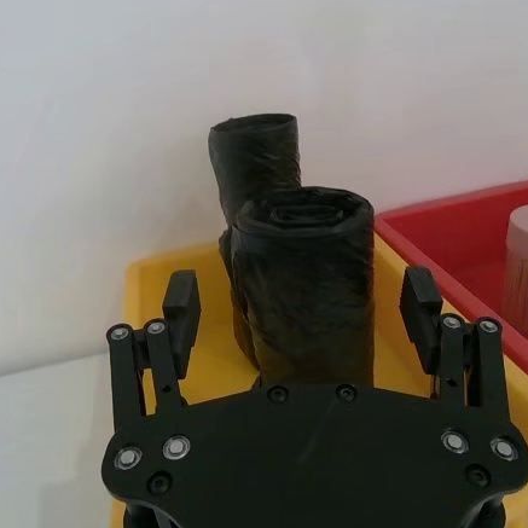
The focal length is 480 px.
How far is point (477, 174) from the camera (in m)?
0.42
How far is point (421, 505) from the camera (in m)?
0.08
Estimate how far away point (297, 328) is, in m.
0.15
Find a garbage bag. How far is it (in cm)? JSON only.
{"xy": [301, 242], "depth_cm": 13.6}
